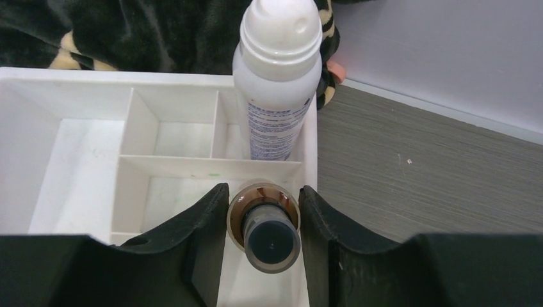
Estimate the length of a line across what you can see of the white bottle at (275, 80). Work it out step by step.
Actual size ~ 4.0 cm
Edges: (234, 80), (319, 80)
Size in pixels = 319 - 234 = 85 px
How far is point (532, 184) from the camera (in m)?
0.452
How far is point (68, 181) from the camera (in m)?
0.232
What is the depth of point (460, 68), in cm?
42.2
